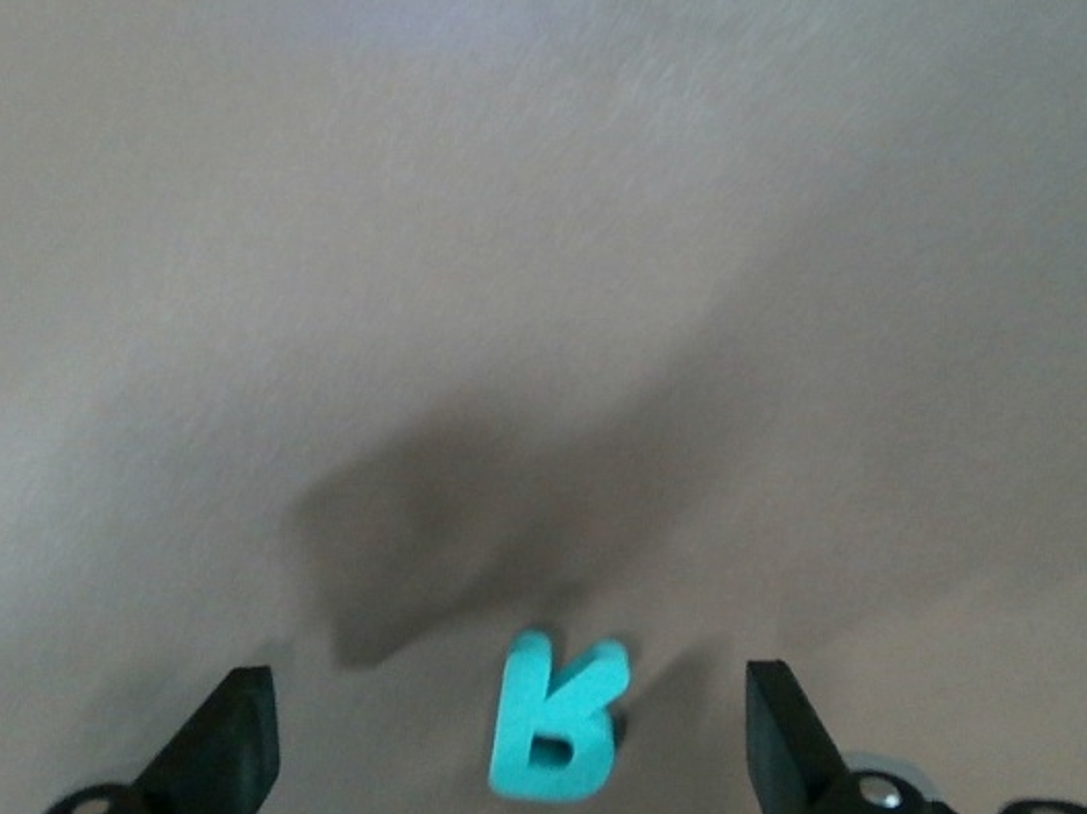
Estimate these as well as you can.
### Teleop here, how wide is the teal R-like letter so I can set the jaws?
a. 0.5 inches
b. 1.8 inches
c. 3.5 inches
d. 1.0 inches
d.

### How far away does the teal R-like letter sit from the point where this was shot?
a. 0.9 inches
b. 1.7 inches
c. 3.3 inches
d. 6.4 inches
d.

